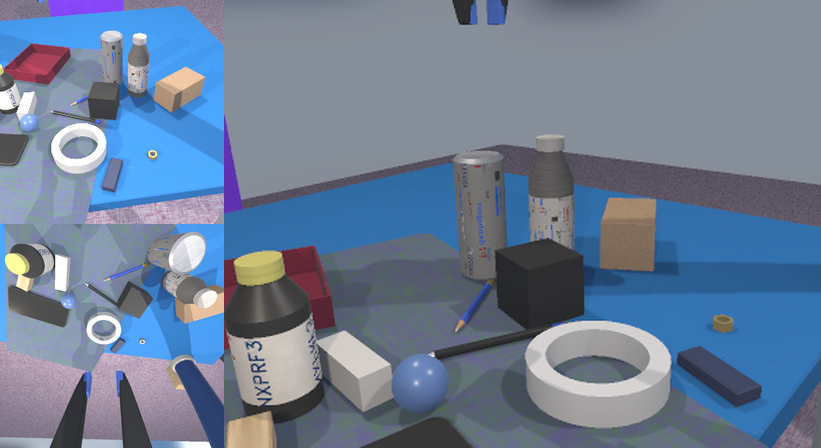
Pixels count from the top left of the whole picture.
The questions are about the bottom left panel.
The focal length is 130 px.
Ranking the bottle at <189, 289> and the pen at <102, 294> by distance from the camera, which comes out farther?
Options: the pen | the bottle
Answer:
the pen
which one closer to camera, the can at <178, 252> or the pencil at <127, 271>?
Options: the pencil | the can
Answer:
the can
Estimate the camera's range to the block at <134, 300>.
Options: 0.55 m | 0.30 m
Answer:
0.30 m
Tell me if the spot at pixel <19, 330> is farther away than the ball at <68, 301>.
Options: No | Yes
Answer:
Yes
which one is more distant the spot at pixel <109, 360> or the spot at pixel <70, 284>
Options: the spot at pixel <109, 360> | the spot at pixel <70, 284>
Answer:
the spot at pixel <109, 360>
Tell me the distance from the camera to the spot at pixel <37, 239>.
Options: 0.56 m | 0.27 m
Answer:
0.27 m
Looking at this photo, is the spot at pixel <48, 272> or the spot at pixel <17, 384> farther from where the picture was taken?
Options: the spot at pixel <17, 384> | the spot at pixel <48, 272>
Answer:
the spot at pixel <17, 384>
